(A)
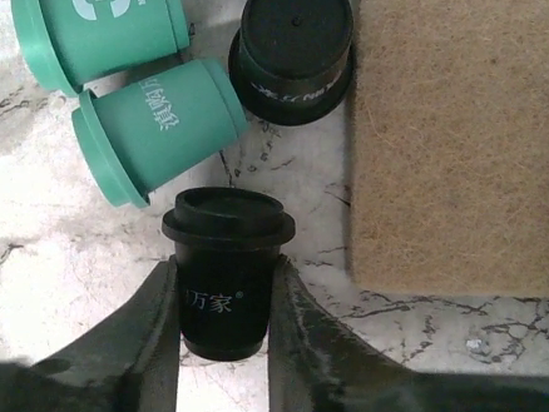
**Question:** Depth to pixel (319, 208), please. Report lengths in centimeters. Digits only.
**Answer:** 15.6

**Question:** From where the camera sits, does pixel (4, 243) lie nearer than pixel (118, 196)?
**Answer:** No.

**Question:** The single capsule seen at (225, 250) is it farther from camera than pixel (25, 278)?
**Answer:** No.

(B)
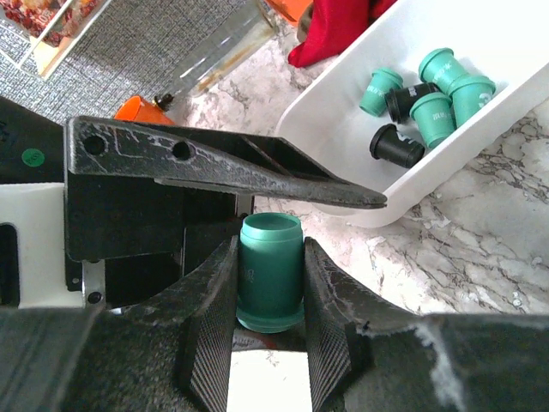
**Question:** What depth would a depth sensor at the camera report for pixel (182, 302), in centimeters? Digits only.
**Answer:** 8.0

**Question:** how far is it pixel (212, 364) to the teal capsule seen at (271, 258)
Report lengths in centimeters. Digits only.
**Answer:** 4.5

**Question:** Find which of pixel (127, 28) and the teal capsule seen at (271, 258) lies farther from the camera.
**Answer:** pixel (127, 28)

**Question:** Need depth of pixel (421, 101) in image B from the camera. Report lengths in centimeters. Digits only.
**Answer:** 30.0

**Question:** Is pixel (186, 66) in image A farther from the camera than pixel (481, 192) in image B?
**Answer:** No.

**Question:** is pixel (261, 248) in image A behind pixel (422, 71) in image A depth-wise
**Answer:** No.

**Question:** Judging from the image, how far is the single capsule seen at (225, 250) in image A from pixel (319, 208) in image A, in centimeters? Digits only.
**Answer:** 4.5

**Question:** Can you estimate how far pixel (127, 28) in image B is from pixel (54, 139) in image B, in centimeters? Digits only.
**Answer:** 52.0

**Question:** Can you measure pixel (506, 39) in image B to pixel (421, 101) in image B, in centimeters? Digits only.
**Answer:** 10.3

